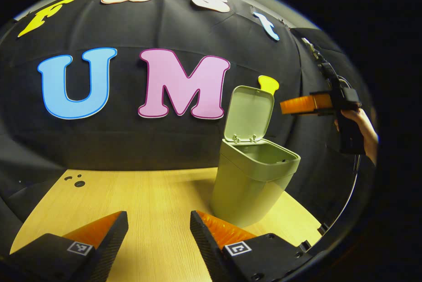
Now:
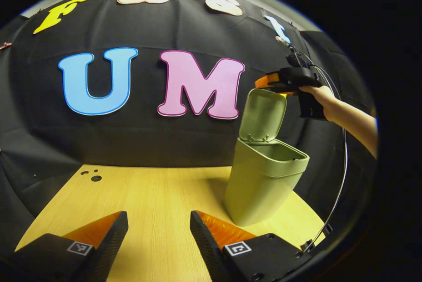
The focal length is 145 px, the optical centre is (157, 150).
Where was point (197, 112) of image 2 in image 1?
[179, 112]
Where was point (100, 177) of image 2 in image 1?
[84, 183]
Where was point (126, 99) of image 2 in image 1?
[105, 102]
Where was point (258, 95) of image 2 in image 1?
[243, 93]
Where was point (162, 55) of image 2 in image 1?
[142, 54]
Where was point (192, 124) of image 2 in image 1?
[174, 125]
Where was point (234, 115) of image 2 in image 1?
[219, 115]
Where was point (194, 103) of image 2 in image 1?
[177, 103]
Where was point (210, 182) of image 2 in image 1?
[196, 184]
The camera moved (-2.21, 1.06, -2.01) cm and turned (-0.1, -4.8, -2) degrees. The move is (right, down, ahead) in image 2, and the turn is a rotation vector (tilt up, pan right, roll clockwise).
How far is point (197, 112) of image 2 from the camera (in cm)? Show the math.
Same point in image 1: (179, 112)
Lens distortion: too large to triangulate
Estimated depth ≈ 54.2 cm
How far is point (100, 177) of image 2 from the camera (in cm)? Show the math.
Same point in image 1: (84, 183)
Lens distortion: too large to triangulate
Estimated depth ≈ 62.8 cm
